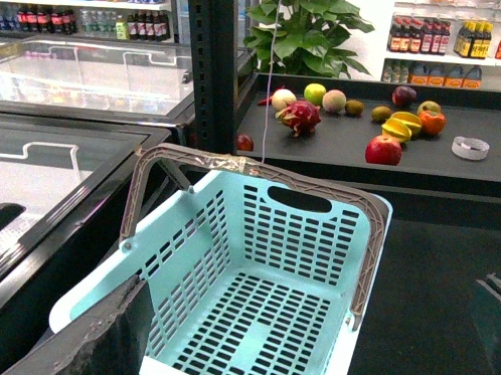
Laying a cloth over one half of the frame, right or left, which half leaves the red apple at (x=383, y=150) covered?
Right
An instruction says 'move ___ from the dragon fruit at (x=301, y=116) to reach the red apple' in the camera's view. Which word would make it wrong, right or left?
Left
